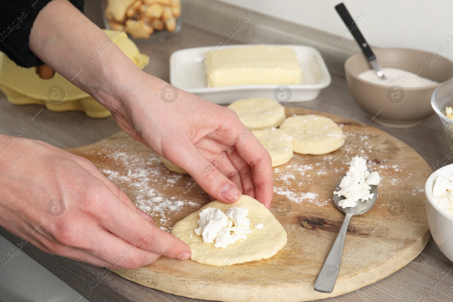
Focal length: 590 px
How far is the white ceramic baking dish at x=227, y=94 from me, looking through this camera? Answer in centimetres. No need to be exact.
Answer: 76 centimetres
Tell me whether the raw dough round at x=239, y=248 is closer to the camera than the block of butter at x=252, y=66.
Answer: yes
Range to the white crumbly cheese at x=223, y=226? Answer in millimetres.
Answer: 538 millimetres
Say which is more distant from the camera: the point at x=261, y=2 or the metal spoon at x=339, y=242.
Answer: the point at x=261, y=2
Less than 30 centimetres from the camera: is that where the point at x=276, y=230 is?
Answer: no
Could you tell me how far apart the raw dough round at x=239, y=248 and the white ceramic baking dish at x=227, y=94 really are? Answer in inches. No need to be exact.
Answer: 11 inches
